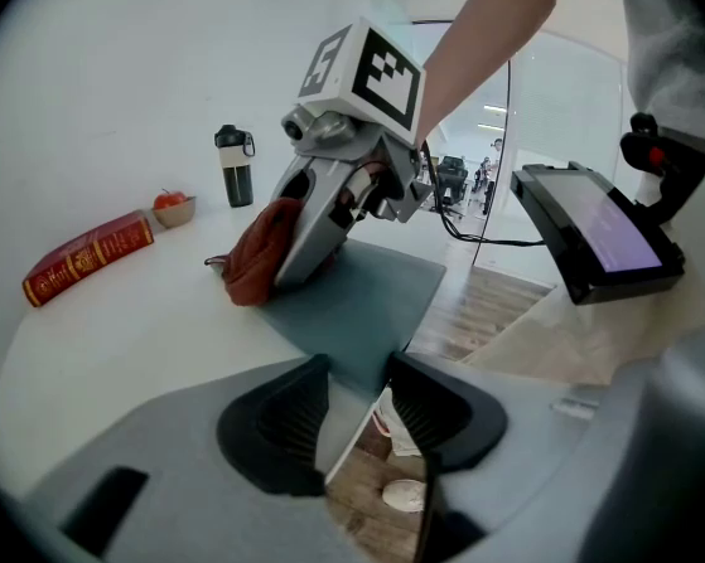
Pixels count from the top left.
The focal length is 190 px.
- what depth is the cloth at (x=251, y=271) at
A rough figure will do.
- 12 centimetres
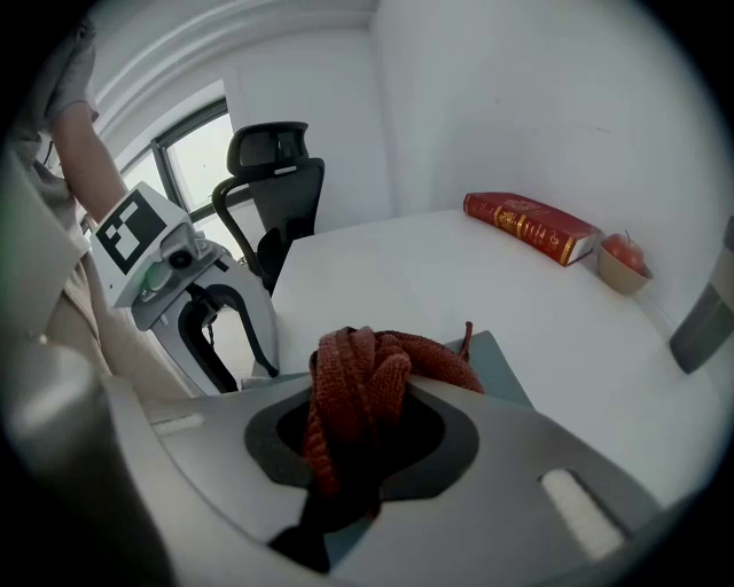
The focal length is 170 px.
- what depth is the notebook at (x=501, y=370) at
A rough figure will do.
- 10 centimetres
